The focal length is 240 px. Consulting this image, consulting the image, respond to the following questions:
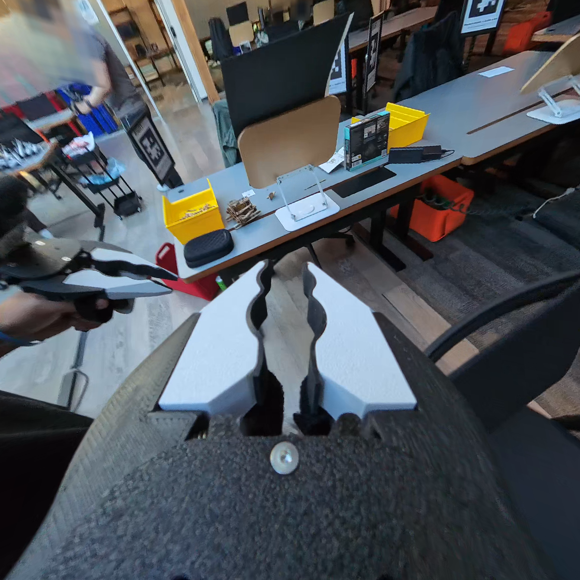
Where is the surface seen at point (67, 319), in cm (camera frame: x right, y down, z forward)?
(-27.3, 3.7, 29.9)

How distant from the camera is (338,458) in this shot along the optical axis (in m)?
0.05

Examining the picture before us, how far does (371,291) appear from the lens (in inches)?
61.40

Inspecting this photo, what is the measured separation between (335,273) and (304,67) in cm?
123.5

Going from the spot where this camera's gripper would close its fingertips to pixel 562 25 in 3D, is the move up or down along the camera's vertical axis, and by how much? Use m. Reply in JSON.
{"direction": "up", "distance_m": 1.626}

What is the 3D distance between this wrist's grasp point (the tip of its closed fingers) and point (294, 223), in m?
0.82

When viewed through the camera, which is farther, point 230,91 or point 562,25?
point 562,25

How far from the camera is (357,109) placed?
3521 millimetres

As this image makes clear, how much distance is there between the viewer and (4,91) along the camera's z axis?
3760 mm

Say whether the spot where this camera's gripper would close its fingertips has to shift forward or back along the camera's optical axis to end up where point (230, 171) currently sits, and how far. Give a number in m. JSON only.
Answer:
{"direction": "forward", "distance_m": 1.187}

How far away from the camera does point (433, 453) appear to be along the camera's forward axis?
5.4 cm

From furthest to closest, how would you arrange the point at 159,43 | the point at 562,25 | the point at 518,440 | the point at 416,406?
the point at 159,43
the point at 562,25
the point at 518,440
the point at 416,406

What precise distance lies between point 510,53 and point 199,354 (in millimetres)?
5879

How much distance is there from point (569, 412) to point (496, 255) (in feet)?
3.00

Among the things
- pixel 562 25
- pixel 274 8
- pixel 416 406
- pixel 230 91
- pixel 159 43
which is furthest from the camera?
pixel 159 43

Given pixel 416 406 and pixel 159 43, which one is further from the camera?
pixel 159 43

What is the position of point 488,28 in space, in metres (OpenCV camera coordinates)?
(1.299, -1.708, 1.592)

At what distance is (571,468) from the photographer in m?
0.57

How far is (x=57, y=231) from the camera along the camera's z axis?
9.755 ft

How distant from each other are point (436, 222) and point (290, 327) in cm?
115.0

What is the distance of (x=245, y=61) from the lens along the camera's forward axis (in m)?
0.50

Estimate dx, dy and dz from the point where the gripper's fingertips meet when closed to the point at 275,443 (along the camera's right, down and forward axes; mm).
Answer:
(-2, 48, -100)

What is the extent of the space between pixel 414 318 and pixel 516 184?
1521 millimetres

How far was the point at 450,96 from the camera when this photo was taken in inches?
54.93

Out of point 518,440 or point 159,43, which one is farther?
point 159,43

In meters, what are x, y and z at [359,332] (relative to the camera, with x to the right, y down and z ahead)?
(0.024, 0.015, 0.086)
